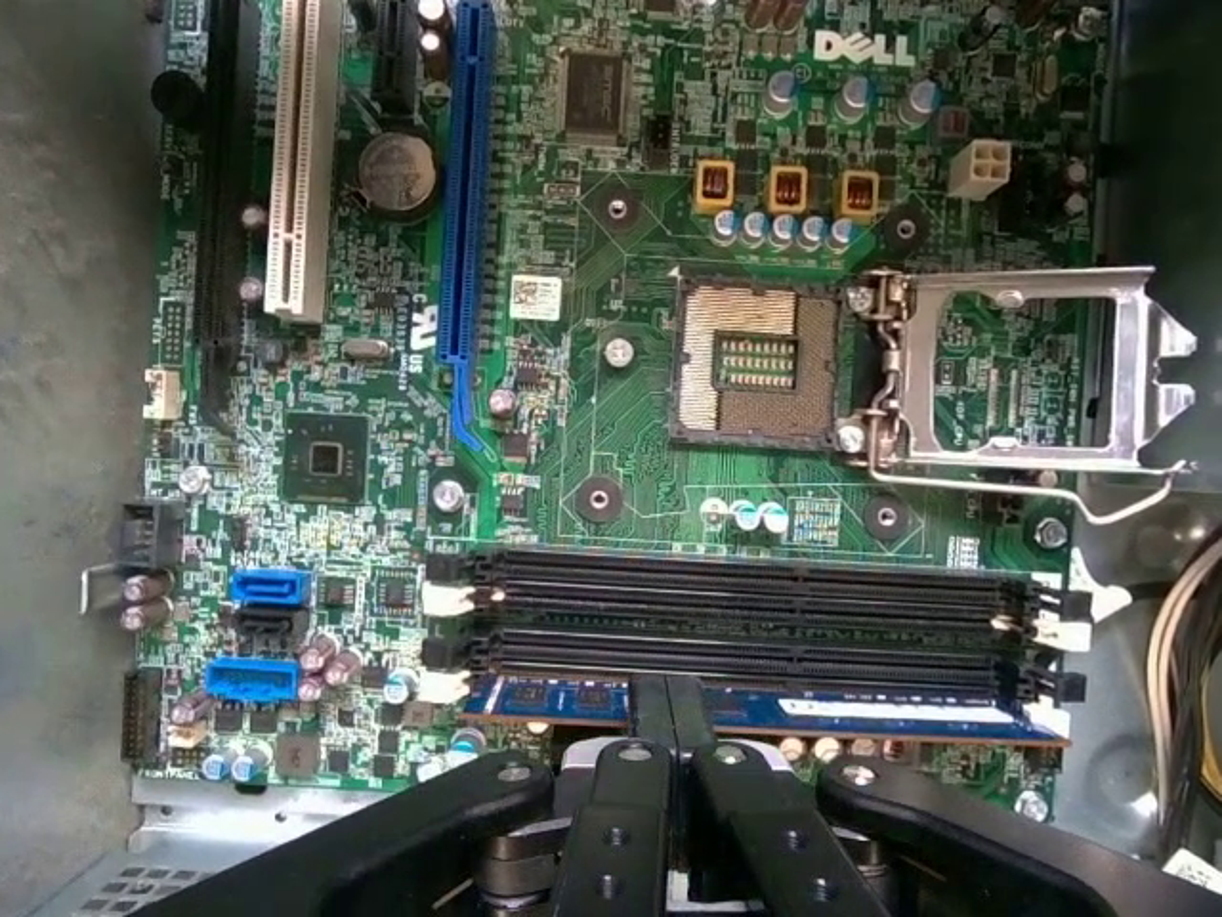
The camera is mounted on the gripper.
Operator: 20 mm wide hole, the processor socket pass or not
Robot: No.
Operator: How far is the processor socket from where the picture was taken? No need to be exact. Reply in plain English.
Robot: The distance between the lens and the processor socket is 195 mm.
Operator: depth of the ram
No need to be exact. Reply in plain English.
Robot: Along the camera's viewing axis, the ram is 178 mm out.
